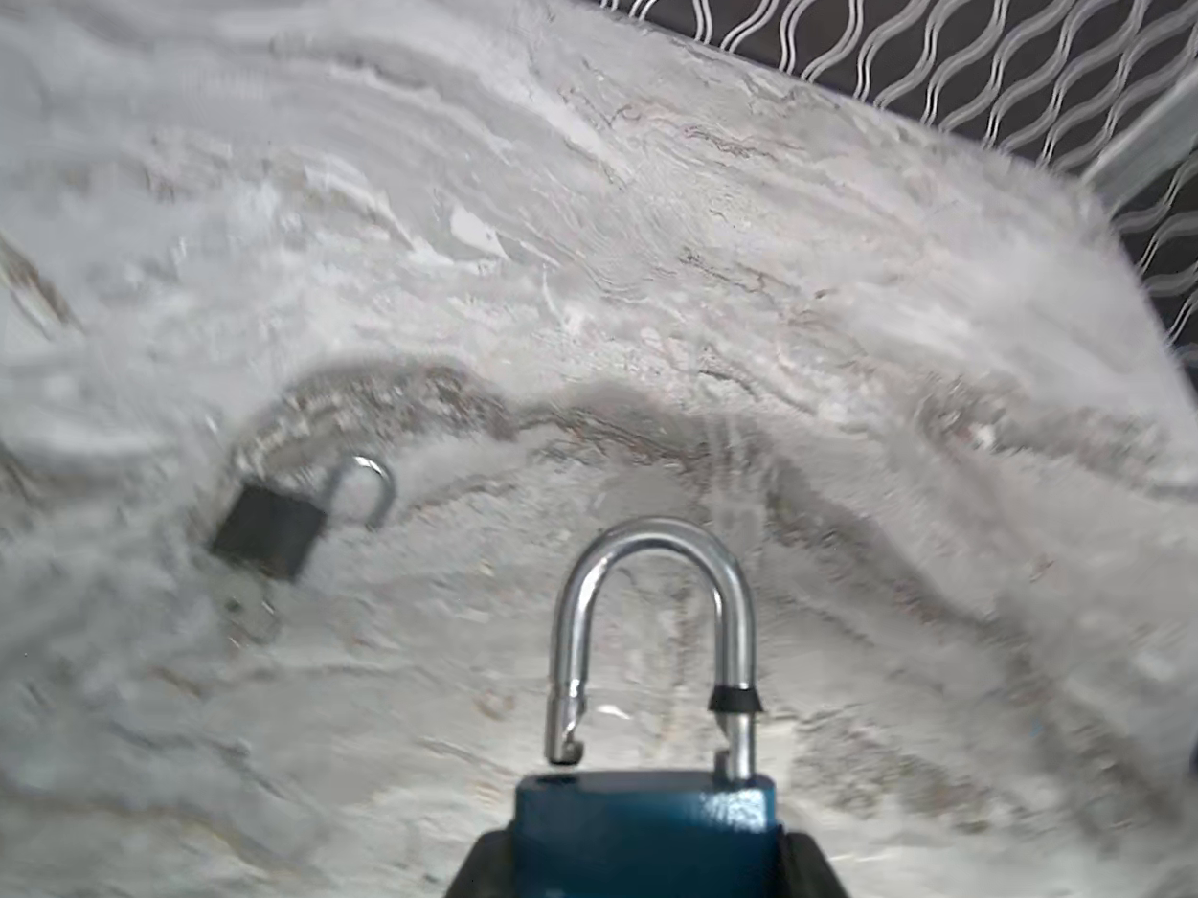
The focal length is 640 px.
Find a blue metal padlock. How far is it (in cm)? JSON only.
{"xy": [645, 851], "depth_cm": 8.5}
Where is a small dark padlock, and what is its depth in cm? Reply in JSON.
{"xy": [269, 532], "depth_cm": 24.4}
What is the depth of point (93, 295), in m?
0.264
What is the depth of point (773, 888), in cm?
8.3
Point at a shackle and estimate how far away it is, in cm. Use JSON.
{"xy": [741, 748], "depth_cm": 9.1}
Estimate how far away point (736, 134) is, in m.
0.476
